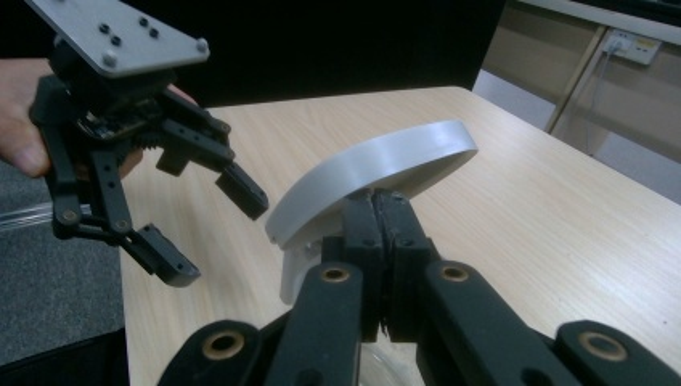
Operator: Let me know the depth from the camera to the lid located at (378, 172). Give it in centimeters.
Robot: 12.0
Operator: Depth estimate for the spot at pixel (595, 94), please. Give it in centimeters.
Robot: 142.5
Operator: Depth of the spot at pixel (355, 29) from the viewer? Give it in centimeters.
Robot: 97.6
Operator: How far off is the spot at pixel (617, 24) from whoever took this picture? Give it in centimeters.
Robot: 127.9
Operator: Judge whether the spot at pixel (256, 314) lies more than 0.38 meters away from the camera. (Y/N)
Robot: N
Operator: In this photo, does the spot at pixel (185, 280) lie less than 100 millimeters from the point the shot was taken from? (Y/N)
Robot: N
